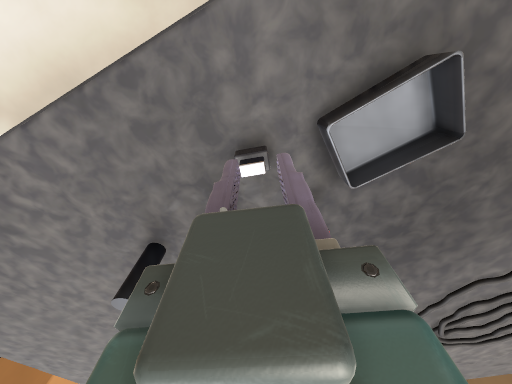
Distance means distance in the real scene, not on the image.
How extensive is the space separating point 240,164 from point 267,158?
51 mm

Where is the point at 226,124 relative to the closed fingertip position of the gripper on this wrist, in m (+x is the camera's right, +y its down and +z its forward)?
(-0.053, -0.093, 0.158)

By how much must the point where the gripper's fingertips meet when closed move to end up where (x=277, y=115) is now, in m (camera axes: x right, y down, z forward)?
(0.035, -0.106, 0.151)

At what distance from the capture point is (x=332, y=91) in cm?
30.0

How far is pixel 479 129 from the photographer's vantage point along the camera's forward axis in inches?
13.12

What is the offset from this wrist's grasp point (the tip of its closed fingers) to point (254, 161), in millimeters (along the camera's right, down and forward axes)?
(-4, -26, 138)

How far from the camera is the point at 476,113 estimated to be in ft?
1.048

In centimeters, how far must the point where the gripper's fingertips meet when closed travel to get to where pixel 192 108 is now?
21.4

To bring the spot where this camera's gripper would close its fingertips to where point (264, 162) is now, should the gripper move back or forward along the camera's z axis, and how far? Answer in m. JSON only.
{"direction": "forward", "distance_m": 0.135}

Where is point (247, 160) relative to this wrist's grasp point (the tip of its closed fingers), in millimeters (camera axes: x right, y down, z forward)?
(-16, -29, 148)

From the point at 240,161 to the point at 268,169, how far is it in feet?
0.175

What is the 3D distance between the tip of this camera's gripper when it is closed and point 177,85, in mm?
229

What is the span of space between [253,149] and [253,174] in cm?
5.2

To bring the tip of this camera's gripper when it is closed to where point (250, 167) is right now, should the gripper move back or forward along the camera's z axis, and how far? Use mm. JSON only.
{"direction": "forward", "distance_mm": 138}

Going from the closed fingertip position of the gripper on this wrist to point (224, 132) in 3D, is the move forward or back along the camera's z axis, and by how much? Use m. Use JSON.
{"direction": "forward", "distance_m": 0.165}

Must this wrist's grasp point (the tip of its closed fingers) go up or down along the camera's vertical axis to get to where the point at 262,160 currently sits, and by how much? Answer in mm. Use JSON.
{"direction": "up", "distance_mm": 27}

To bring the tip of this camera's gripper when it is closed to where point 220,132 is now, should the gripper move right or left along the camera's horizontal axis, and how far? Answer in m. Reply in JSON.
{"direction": "left", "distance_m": 0.065}

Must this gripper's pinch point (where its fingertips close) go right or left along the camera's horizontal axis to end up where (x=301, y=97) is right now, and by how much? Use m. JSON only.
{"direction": "right", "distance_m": 0.072}

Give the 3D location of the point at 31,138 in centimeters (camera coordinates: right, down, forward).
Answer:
(-40.3, -9.6, 33.5)

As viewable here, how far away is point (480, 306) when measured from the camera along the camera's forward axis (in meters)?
0.612
